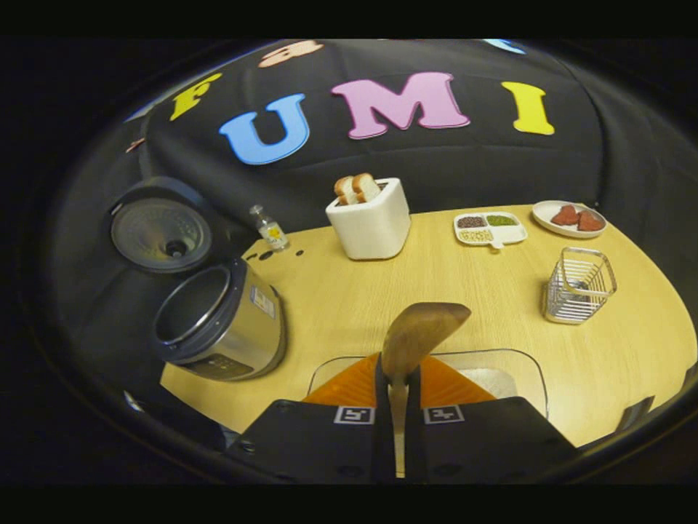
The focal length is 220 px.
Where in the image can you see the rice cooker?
(221, 331)

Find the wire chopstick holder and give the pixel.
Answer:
(579, 285)

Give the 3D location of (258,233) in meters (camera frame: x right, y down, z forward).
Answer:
(-0.428, -0.152, 0.945)

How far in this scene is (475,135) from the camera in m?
0.441

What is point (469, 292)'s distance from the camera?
30.6 centimetres

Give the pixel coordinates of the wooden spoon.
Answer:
(414,342)

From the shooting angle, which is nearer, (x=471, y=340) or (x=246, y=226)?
(x=471, y=340)

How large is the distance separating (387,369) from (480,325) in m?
0.218

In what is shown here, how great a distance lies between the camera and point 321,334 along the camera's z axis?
349mm

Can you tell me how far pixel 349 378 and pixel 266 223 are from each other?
64.4 cm

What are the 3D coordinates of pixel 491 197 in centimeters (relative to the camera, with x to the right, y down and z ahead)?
(43.7, -24.9, 56.3)

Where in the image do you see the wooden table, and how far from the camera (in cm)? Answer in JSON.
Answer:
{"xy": [379, 291], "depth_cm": 38.5}

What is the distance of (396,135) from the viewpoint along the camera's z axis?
521 millimetres

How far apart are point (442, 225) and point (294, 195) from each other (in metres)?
0.528

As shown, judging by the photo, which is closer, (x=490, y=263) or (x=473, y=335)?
(x=473, y=335)

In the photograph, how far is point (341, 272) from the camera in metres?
0.475

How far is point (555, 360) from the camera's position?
0.147 meters

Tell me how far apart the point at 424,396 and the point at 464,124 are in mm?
684

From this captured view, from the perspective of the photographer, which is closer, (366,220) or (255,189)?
(366,220)

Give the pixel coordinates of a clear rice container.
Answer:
(504, 378)

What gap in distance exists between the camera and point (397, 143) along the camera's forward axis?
538 millimetres

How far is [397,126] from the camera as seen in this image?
1.635 ft
